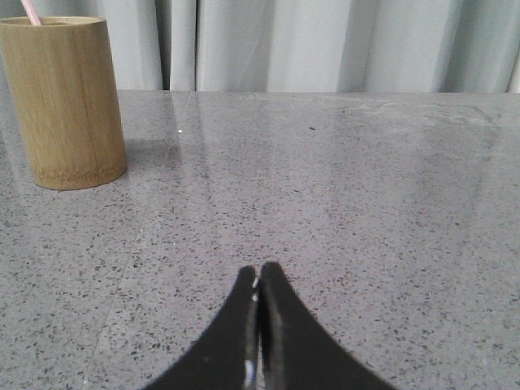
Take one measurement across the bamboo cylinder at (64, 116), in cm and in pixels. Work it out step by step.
Physical size ≈ 14.7 cm
Endpoints: (50, 17), (75, 189)
Size in the image = √((75 - 50)² + (189 - 17)²) = 174 px
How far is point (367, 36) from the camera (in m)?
0.665
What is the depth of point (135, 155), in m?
0.405
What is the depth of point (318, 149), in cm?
43.4
